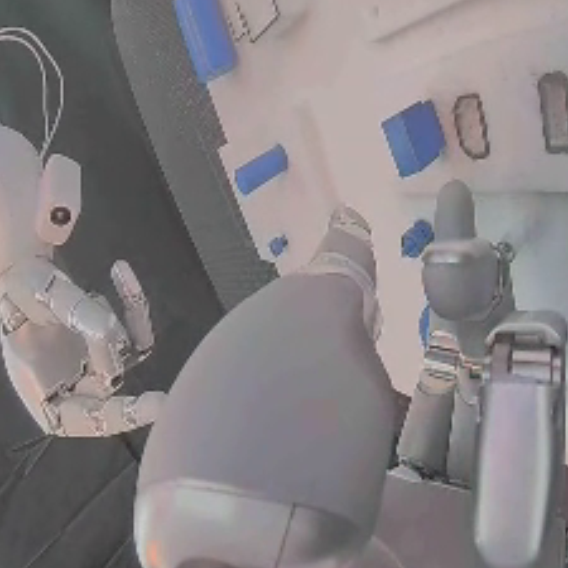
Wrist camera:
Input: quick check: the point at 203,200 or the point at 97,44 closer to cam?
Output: The point at 203,200.
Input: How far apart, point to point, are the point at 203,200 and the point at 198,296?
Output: 70.0 centimetres.
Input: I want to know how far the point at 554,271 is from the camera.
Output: 11.7 centimetres.
